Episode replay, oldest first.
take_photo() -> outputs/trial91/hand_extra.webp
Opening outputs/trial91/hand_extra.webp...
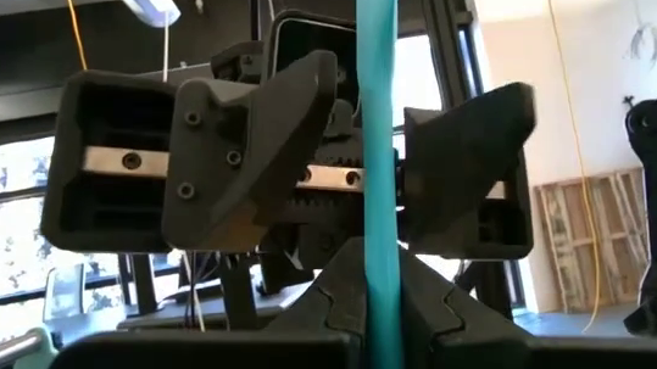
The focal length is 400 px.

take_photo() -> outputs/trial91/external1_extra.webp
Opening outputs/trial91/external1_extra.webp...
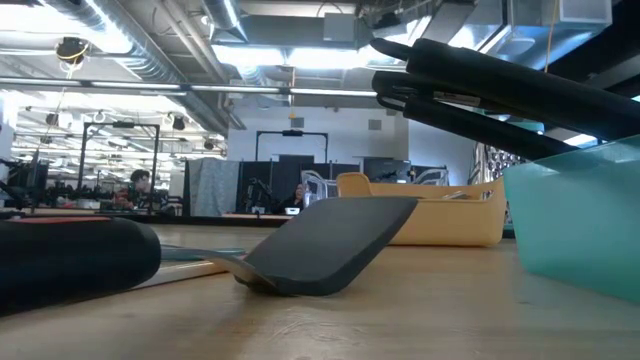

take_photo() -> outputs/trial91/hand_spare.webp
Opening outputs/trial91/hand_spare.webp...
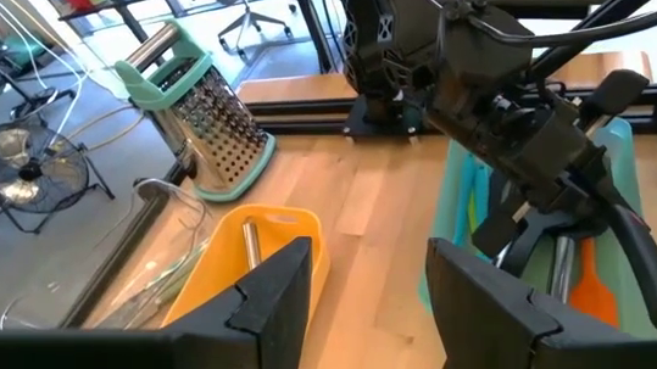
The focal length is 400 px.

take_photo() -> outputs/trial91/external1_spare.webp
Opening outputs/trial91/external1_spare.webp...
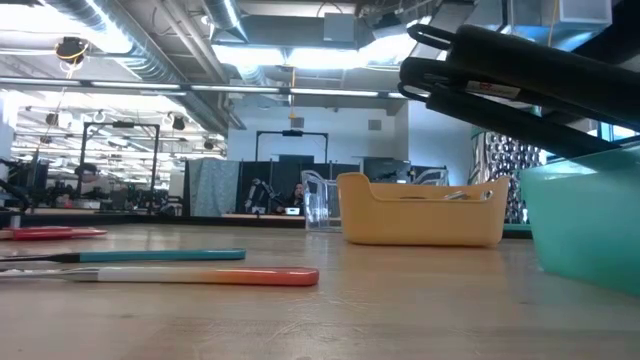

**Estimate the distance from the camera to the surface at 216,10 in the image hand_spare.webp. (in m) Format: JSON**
{"estimate_m": 3.55}

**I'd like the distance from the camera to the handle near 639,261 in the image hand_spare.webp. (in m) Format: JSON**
{"estimate_m": 0.26}

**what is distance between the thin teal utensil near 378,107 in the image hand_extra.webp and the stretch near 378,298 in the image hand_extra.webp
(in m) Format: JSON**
{"estimate_m": 0.04}

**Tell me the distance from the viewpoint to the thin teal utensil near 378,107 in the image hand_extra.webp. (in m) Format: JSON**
{"estimate_m": 0.08}

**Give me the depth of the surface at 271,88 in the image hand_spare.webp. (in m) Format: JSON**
{"estimate_m": 0.83}

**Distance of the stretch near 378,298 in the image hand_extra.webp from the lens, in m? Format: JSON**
{"estimate_m": 0.08}

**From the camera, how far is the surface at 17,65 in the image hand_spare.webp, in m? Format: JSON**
{"estimate_m": 3.89}

